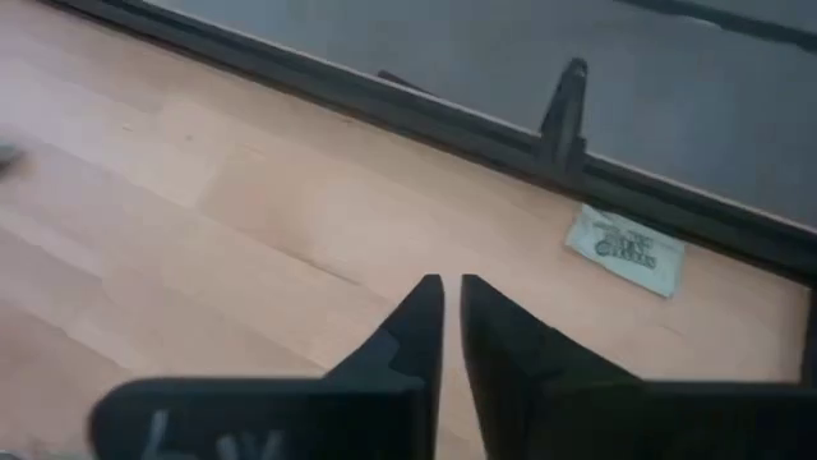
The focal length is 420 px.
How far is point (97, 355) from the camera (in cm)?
23.0
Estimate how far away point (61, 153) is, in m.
0.276
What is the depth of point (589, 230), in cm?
24.4
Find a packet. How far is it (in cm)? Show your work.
Pixel: (626, 249)
Opposite edges: (572, 225), (681, 272)
Span in pixels = sqrt((681 - 572)^2 + (272 - 225)^2) = 119 px
Physical span: about 6.5 cm
Distance = focal length * physical span / span in pixels = 420 * 6.5 / 119 = 22.9 cm
